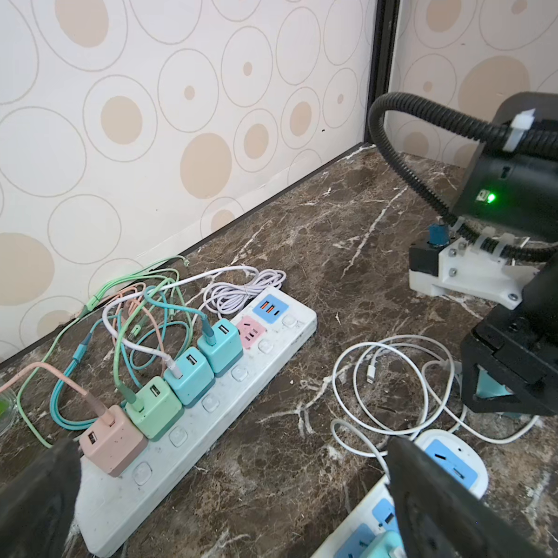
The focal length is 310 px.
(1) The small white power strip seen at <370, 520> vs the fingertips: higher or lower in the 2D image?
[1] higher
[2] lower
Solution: 2
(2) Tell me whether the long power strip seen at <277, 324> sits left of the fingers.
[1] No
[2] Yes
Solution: 1
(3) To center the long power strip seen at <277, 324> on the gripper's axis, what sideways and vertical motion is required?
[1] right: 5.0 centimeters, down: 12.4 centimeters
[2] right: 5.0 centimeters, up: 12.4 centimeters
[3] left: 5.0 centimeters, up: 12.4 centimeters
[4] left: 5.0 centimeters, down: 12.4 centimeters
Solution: 1
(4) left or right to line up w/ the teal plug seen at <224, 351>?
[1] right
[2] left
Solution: 2
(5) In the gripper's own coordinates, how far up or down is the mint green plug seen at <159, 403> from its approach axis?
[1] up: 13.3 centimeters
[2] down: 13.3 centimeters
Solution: 2
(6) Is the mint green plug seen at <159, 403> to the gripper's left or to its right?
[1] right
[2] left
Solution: 2
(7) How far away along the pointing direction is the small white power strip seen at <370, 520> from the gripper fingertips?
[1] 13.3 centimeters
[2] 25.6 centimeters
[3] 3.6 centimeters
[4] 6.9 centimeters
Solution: 4
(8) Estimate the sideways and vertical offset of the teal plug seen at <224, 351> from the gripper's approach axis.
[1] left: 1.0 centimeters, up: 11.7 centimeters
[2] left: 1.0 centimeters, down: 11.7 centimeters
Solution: 2
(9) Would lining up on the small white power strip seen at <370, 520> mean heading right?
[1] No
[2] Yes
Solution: 2
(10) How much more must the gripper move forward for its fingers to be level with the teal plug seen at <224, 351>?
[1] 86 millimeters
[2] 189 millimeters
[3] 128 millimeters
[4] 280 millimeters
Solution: 2
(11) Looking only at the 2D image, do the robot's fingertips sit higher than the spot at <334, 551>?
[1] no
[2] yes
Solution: 2
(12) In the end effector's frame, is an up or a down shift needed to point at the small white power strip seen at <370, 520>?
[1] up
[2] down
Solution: 2
